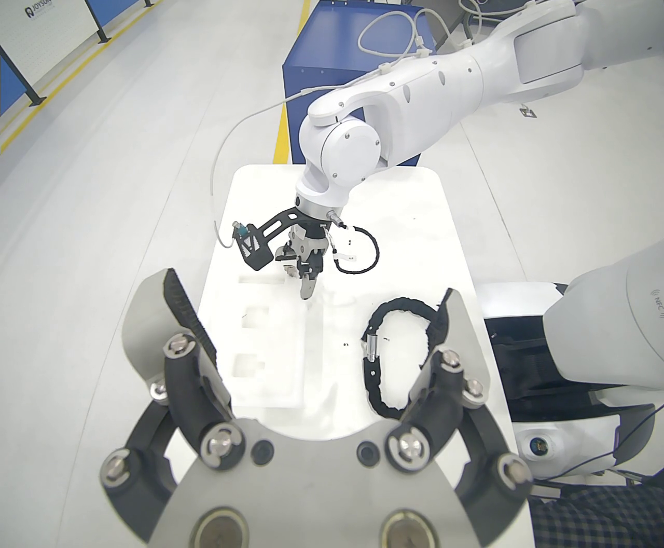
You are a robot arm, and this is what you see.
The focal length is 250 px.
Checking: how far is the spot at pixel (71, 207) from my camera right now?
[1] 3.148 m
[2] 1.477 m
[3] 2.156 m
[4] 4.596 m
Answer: 2
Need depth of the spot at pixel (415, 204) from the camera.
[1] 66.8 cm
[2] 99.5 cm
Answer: 1
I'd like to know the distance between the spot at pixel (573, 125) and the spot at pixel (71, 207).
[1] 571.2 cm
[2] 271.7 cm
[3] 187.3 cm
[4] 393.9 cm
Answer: 4
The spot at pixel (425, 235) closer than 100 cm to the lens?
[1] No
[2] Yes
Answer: 2
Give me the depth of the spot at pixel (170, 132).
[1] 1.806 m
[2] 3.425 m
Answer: 1
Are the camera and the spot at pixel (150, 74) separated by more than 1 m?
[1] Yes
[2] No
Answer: 1
